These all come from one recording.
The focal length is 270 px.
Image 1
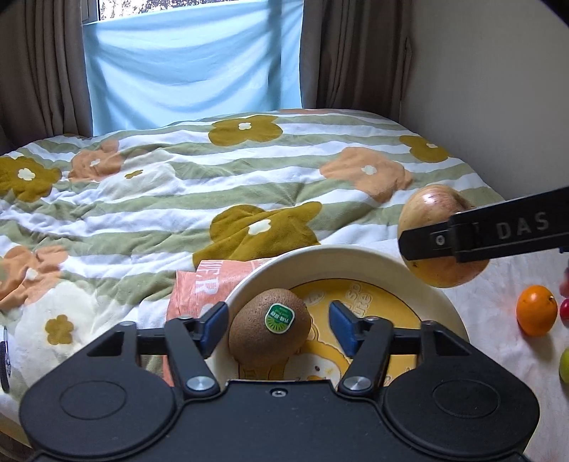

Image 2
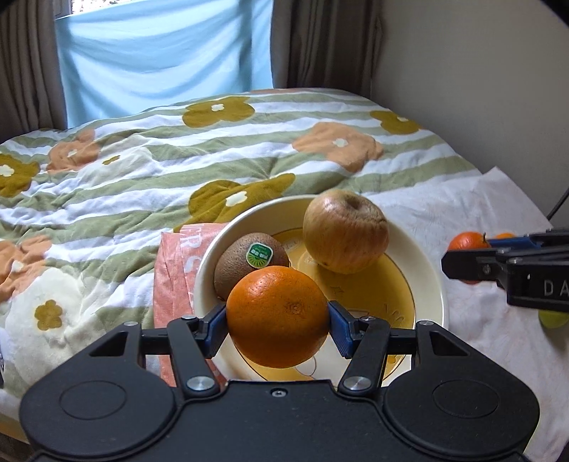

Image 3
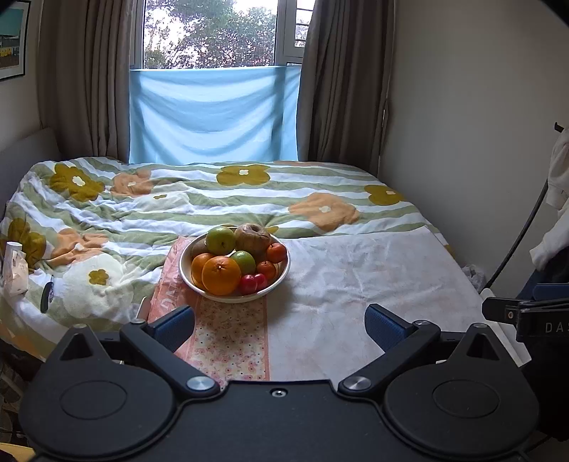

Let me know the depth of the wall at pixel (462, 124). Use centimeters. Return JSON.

{"answer_cm": 87.8}

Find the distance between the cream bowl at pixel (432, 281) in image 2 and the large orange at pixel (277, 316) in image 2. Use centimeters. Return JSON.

{"answer_cm": 15.5}

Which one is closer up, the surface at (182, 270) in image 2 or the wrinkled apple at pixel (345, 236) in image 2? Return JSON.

{"answer": "wrinkled apple at pixel (345, 236) in image 2"}

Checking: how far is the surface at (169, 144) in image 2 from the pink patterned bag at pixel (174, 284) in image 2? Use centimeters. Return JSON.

{"answer_cm": 66.2}

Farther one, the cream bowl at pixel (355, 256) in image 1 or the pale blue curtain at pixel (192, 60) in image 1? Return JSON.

{"answer": "pale blue curtain"}

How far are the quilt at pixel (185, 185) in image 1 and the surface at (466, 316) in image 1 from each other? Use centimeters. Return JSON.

{"answer_cm": 69.6}

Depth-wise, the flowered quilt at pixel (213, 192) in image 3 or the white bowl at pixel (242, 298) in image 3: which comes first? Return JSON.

{"answer": "white bowl"}

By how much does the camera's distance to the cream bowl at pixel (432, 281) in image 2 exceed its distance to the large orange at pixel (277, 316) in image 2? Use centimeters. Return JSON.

{"answer_cm": 8.1}

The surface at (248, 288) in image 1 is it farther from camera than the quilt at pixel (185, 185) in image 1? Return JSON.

{"answer": false}

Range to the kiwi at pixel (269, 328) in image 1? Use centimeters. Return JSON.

{"answer_cm": 17.0}

